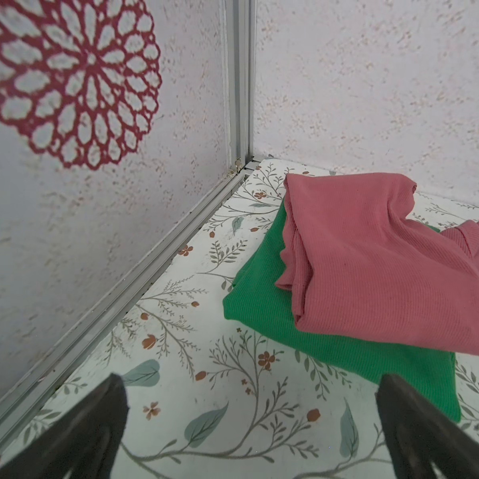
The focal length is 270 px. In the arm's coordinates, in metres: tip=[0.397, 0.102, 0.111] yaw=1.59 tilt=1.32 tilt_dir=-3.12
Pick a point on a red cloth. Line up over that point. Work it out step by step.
Red cloth: pixel (383, 280)
Going straight down, the gripper lands at: (254, 467)
Offset right in the image ≈ 0.082 m
Offset up in the image ≈ 0.074 m
Image right, in the arm's axes = (cos(yaw), sin(yaw)) = (cos(1.59), sin(1.59)) = (-0.019, 1.000)
Image up, in the arm's axes = (-sin(yaw), cos(yaw)) = (-1.000, -0.019)
Move = offset right × image right + offset up × image up = 0.082 × (-0.019, 1.000) + 0.074 × (-1.000, -0.019) = (-0.076, 0.081) m
New position = tip + move = (0.397, 0.102) + (-0.076, 0.081) = (0.321, 0.183) m
Distance to move = √((-0.076)² + 0.081²) = 0.111 m
Lined up to begin with (within 0.02 m)? 0.111 ≥ 0.02, so no
